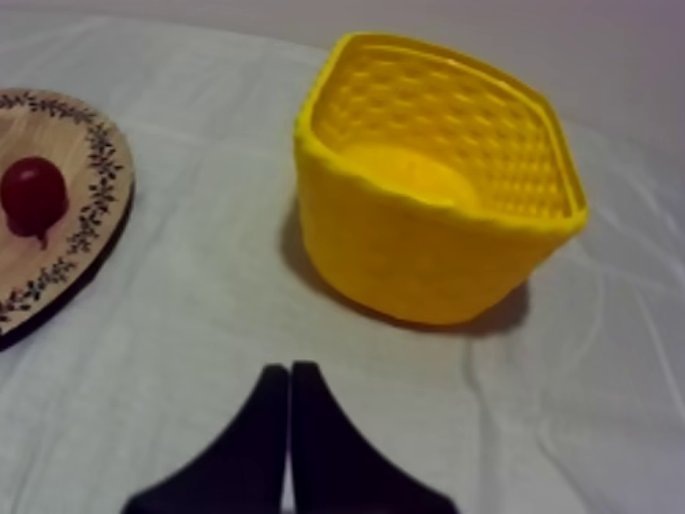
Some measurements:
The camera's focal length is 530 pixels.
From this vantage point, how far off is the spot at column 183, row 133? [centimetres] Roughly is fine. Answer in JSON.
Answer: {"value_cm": 42}
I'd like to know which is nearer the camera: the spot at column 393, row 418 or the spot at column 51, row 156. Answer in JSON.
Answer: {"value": "spot at column 393, row 418"}
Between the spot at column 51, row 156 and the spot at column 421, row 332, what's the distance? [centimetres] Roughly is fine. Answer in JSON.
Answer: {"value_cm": 31}
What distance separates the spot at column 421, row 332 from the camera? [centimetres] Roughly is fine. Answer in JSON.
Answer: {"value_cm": 33}
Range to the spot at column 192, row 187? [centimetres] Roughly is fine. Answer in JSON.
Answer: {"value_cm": 38}
